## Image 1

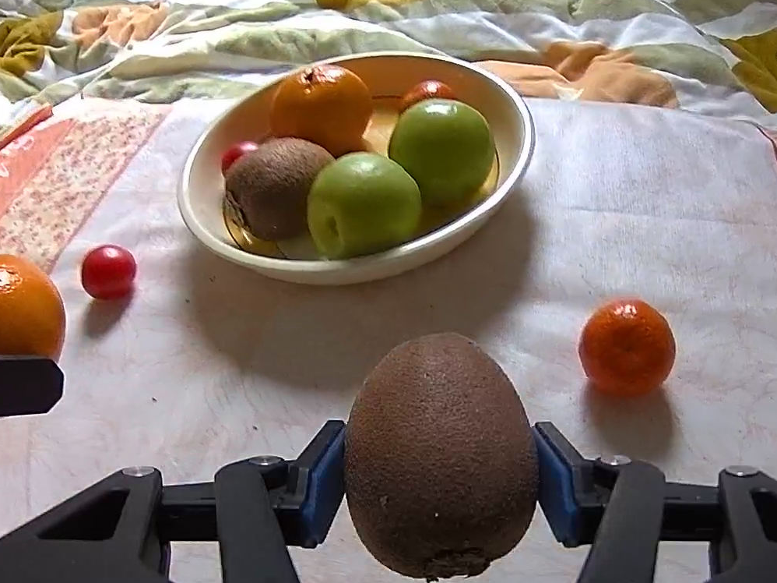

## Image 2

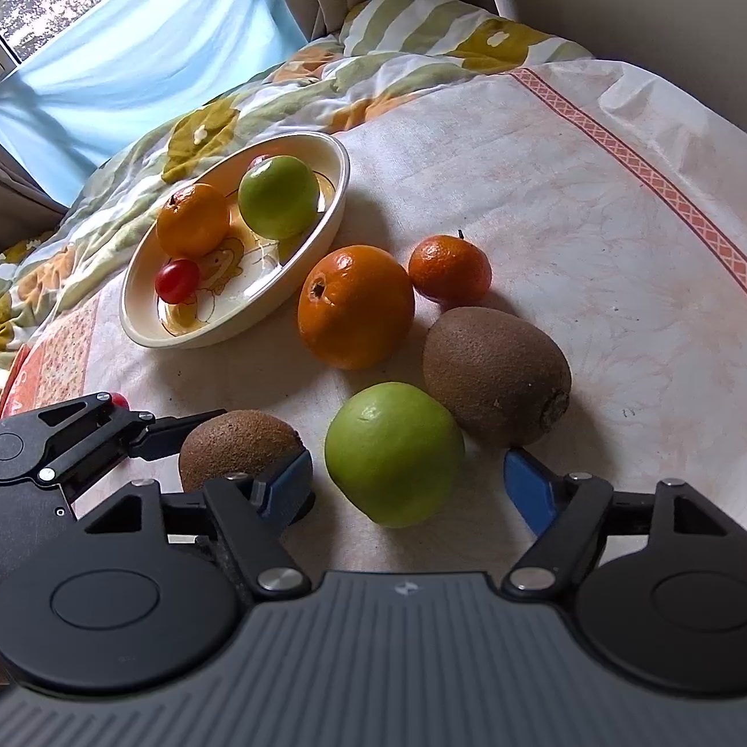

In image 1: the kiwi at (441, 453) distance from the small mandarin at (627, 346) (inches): 5
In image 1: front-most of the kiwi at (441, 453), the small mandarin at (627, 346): kiwi
